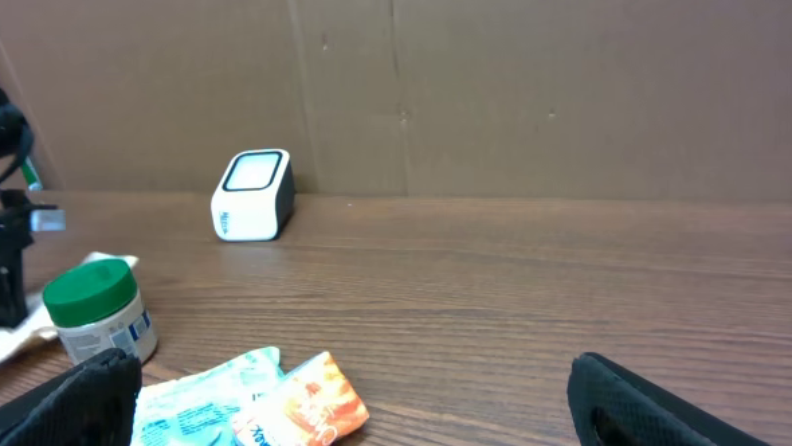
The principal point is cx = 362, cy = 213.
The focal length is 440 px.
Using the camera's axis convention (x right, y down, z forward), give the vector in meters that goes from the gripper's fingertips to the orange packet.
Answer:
(-0.033, 0.090, 0.179)
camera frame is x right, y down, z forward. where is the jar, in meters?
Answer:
(-0.211, 0.070, 0.338)
